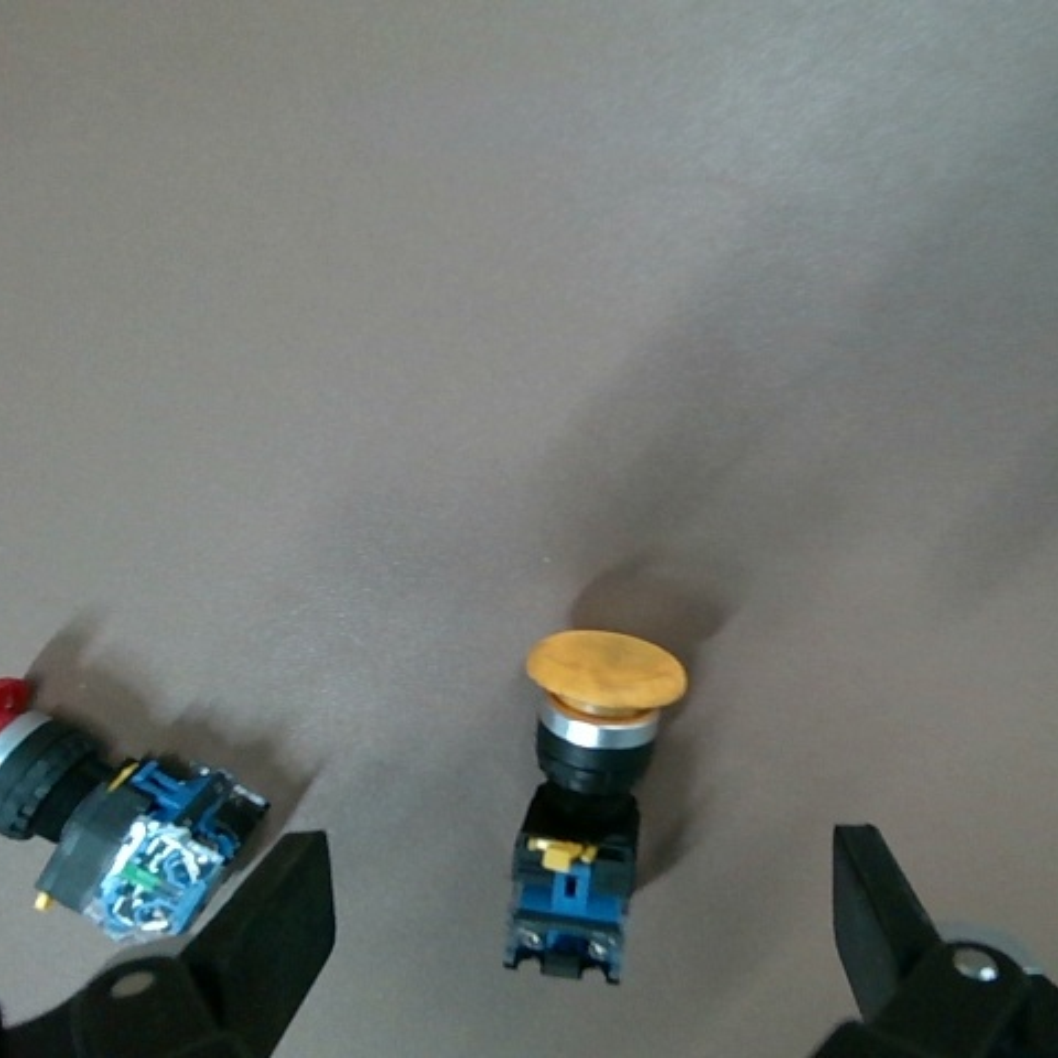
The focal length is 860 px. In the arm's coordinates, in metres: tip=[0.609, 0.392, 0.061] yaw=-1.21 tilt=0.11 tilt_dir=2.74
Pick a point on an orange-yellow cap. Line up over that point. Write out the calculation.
Orange-yellow cap: pixel (607, 668)
Spot straight below the gripper: (603, 759)
Error right in the image ≈ 0.000 m
Error up in the image ≈ 0.020 m
Image right, in the arm's axes = (cos(yaw), sin(yaw)) = (cos(-1.21), sin(-1.21)) = (0.353, -0.936)
Image up, in the arm's axes = (-sin(yaw), cos(yaw)) = (0.936, 0.353)
Move = error right · image right + error up · image up = 0.000 · (0.353, -0.936) + 0.020 · (0.936, 0.353) = (0.019, 0.007) m
New position = tip + move = (0.609, 0.392) + (0.019, 0.007) = (0.628, 0.399) m
Length of the move = √(0.019² + 0.007²) = 0.02025 m
Lined up before the move (within 0.02 m)? 0.02025 ≥ 0.02, so no
